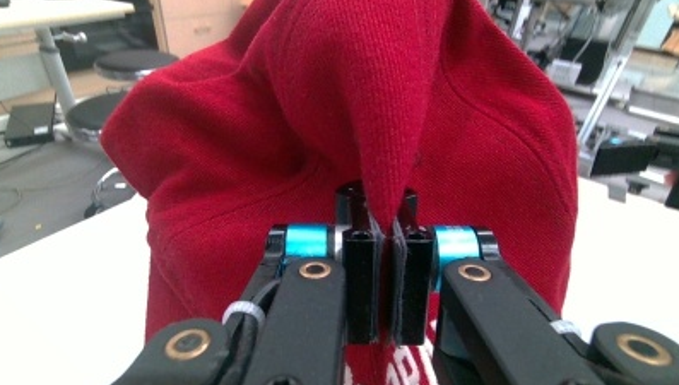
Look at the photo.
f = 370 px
Camera distance of pixel (9, 112)? I need it in inches.
78.2 inches

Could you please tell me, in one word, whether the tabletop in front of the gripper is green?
White

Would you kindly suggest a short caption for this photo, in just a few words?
Robot gripper pinching red cloth

delta depth pixel (2, 161) vs pixel (269, 53)? I need it in inches.
59.8 inches

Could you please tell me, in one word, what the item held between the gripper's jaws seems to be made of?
Fabric

Does the camera see the red cloth at (351, 118) at a greater distance than pixel (112, 344)? Reply YES or NO.
NO

